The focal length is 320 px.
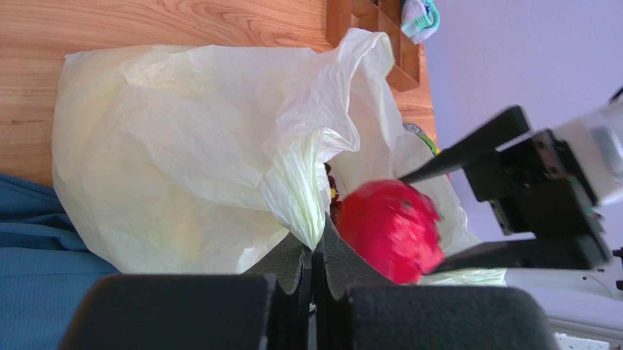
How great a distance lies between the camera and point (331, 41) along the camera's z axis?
52.5 cm

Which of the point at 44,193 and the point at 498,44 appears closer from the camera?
the point at 44,193

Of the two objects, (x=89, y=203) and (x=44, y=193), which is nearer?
(x=89, y=203)

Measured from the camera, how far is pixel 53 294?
212mm

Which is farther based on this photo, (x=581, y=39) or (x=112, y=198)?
(x=581, y=39)

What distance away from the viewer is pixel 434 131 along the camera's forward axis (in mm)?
848

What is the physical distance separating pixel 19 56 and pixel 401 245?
322 mm

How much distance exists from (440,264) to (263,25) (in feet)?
1.21

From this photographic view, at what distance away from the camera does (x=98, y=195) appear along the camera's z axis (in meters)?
0.21

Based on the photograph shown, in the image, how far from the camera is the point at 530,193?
0.771 feet

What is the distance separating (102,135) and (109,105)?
0.03 meters

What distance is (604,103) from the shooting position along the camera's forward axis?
0.67m

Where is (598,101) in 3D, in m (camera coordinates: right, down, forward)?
(0.607, -0.164, 0.671)

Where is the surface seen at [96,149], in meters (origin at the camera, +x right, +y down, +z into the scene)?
(-0.148, -0.019, 0.210)

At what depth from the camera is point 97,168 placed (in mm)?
210

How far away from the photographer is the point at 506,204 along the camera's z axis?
268 mm

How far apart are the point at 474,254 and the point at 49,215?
0.33 meters
